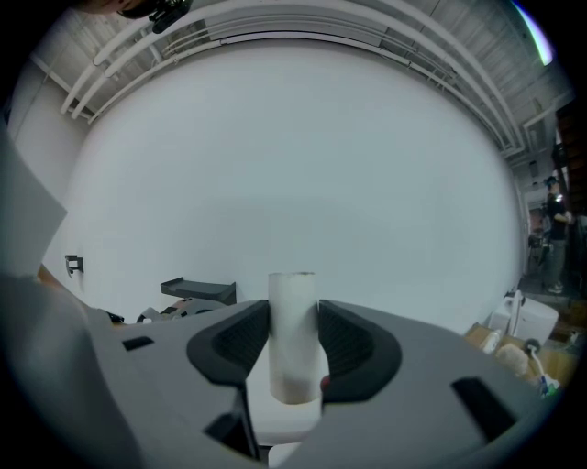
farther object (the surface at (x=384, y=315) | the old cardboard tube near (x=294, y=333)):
The old cardboard tube near (x=294, y=333)
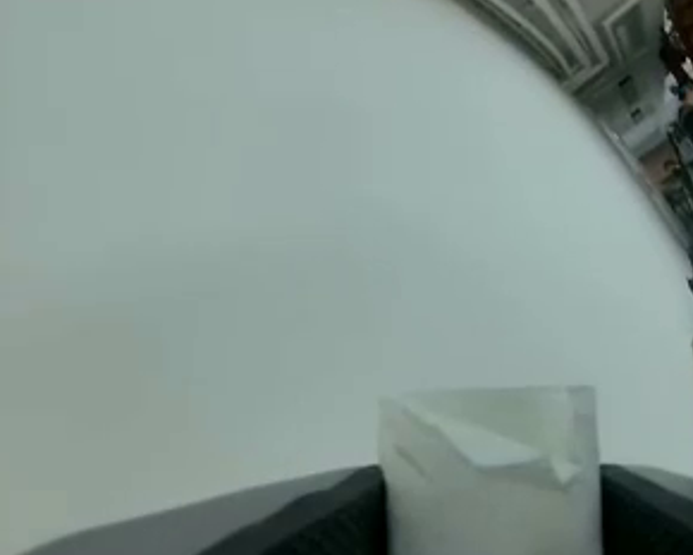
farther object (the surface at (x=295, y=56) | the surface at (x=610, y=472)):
The surface at (x=295, y=56)
